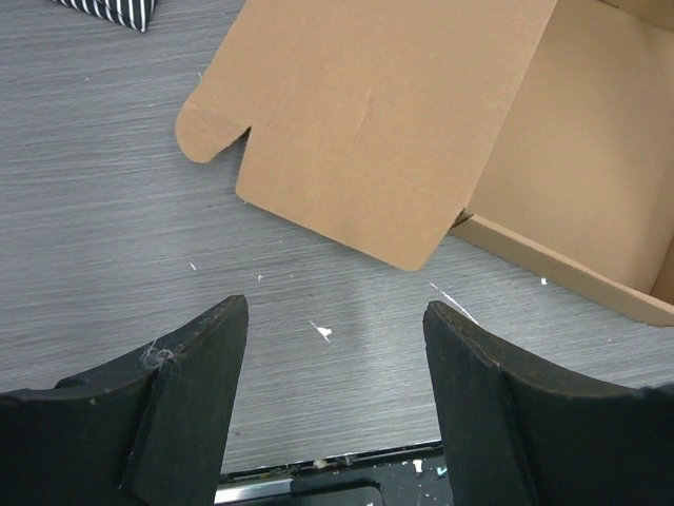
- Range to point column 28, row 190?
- about 35.0 cm
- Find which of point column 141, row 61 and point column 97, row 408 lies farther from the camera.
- point column 141, row 61
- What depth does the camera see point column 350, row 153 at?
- about 31.1 cm
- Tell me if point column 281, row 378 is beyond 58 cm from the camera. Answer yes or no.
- no
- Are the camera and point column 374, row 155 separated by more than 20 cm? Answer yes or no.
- yes
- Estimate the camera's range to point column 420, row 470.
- about 32.6 cm
